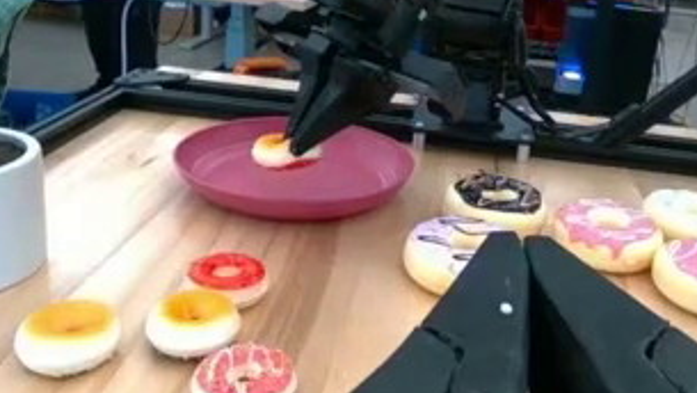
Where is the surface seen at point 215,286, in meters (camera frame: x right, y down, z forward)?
(-0.075, 0.052, 0.454)

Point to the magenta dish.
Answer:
[348, 177]

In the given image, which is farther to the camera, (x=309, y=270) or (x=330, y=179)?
(x=330, y=179)

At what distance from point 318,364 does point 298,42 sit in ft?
0.817

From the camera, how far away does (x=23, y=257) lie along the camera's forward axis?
1.574 feet

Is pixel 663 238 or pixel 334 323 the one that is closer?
pixel 334 323

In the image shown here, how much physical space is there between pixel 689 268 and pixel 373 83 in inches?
10.03

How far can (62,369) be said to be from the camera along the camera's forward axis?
0.391 metres

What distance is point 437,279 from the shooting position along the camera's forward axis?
0.473 m

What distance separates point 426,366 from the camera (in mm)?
68

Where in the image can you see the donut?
(273,145)

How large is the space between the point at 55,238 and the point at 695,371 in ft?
1.705

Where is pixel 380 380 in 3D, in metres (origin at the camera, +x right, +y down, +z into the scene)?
(0.003, 0.016, 0.067)

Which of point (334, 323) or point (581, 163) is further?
point (581, 163)

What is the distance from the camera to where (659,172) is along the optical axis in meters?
0.721

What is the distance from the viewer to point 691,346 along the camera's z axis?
0.068 m

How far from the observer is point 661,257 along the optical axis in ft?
1.629

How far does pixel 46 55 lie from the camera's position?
3.615 meters

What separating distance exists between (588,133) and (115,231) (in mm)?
458
